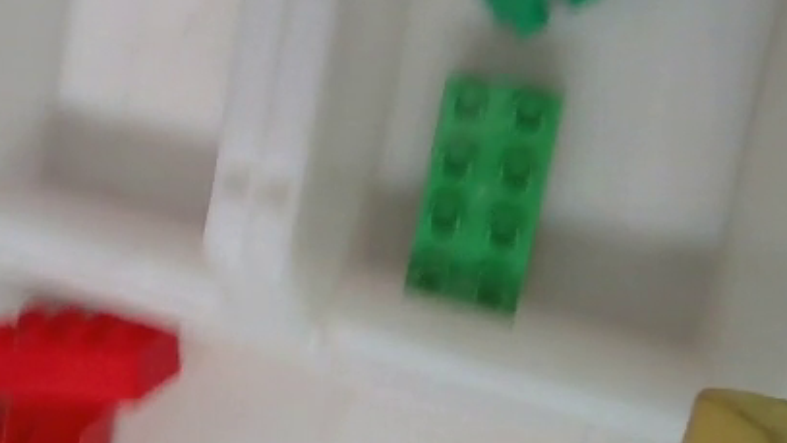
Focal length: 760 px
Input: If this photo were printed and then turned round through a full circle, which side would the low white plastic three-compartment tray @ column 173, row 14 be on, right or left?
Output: left
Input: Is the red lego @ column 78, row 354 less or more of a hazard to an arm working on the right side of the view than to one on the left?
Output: less
